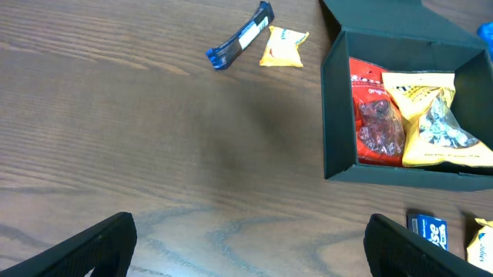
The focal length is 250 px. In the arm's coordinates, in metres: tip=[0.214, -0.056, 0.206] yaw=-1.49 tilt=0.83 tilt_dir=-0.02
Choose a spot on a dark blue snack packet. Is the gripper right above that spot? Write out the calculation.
Dark blue snack packet: at (221, 55)
Where the gripper would land: (228, 231)
Error right in the picture ≈ -0.019 m
Error up in the picture ≈ 0.234 m
Picture right, in the arm's axes = (cos(yaw), sin(yaw)) = (cos(-1.49), sin(-1.49)) = (0.081, -0.997)
Picture up, in the arm's axes = (-sin(yaw), cos(yaw)) = (0.997, 0.081)
Move = error right × picture right + error up × picture up = -0.019 × (0.081, -0.997) + 0.234 × (0.997, 0.081) = (0.232, 0.038) m
Goal = tip + move = (0.214, -0.056) + (0.232, 0.038) = (0.446, -0.018) m
Length of the move = √(0.232² + 0.038²) = 0.235 m
Lined up (within 0.02 m)? 0.235 ≥ 0.02, so no
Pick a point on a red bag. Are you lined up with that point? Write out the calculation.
Red bag: at (380, 138)
Where the gripper would land: (228, 231)
Error right in the picture ≈ 0.186 m
Error up in the picture ≈ 0.110 m
Picture right, in the arm's axes = (cos(yaw), sin(yaw)) = (cos(-1.49), sin(-1.49)) = (0.081, -0.997)
Picture up, in the arm's axes = (-sin(yaw), cos(yaw)) = (0.997, 0.081)
Move = error right × picture right + error up × picture up = 0.186 × (0.081, -0.997) + 0.110 × (0.997, 0.081) = (0.125, -0.177) m
Goal = tip + move = (0.214, -0.056) + (0.125, -0.177) = (0.339, -0.233) m
Length of the move = √(0.125² + (-0.177)²) = 0.217 m
Lined up (within 0.02 m)? 0.217 ≥ 0.02, so no
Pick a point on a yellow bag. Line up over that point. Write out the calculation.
Yellow bag: at (281, 56)
Where the gripper would land: (228, 231)
Error right in the picture ≈ 0.068 m
Error up in the picture ≈ 0.240 m
Picture right, in the arm's axes = (cos(yaw), sin(yaw)) = (cos(-1.49), sin(-1.49)) = (0.081, -0.997)
Picture up, in the arm's axes = (-sin(yaw), cos(yaw)) = (0.997, 0.081)
Move = error right × picture right + error up × picture up = 0.068 × (0.081, -0.997) + 0.240 × (0.997, 0.081) = (0.245, -0.048) m
Goal = tip + move = (0.214, -0.056) + (0.245, -0.048) = (0.459, -0.104) m
Length of the move = √(0.245² + (-0.048)²) = 0.250 m
Lined up to begin with (within 0.02 m)? 0.250 ≥ 0.02, so no
